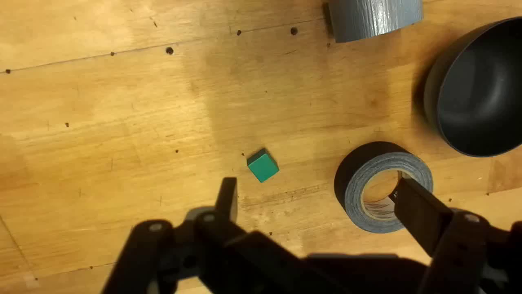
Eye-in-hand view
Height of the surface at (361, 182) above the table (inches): 1.9
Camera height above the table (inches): 15.9
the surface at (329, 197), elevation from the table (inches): 0.0
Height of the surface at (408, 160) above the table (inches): 1.9
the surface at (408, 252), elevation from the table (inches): 0.0
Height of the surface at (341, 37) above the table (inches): 2.1
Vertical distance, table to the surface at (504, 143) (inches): 2.2
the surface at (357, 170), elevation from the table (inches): 1.8
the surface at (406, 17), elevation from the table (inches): 3.2
